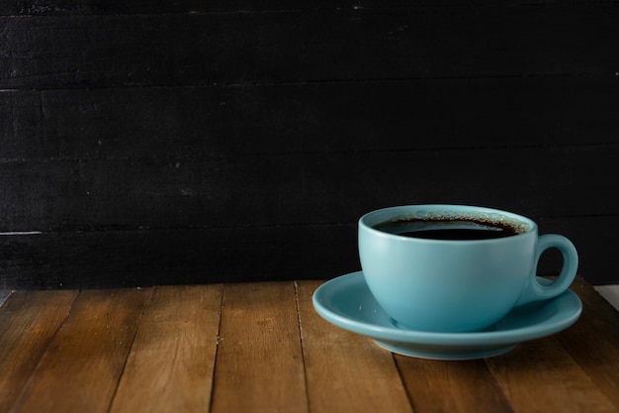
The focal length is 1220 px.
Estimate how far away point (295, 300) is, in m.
0.806
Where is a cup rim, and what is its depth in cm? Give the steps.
Location: (443, 210)
Edge pixels: (360, 218), (536, 224)
Size in the image = sqrt((536 - 360)^2 + (224 - 218)^2) = 176 px
Real size ≈ 10.6 cm
Depth = focal length * real size / size in the image = 1220 * 10.6 / 176 = 73.5 cm
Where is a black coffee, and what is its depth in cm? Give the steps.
Location: (450, 228)
Edge pixels: (373, 226), (521, 230)
Size in the image = sqrt((521 - 373)^2 + (230 - 226)^2) = 148 px
Real size ≈ 8.9 cm
Depth = focal length * real size / size in the image = 1220 * 8.9 / 148 = 73.4 cm
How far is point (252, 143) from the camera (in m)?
0.917
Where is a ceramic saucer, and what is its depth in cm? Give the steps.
Location: (431, 345)
Edge pixels: (316, 311), (570, 325)
Size in the image = sqrt((570 - 316)^2 + (325 - 311)^2) = 254 px
Real size ≈ 14.3 cm
Depth = focal length * real size / size in the image = 1220 * 14.3 / 254 = 68.7 cm
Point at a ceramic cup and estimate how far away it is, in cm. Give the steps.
Location: (456, 268)
Edge pixels: (361, 266), (576, 268)
Size in the image = sqrt((576 - 361)^2 + (268 - 266)^2) = 215 px
Real size ≈ 11.9 cm
Depth = focal length * real size / size in the image = 1220 * 11.9 / 215 = 67.5 cm
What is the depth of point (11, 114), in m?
0.907
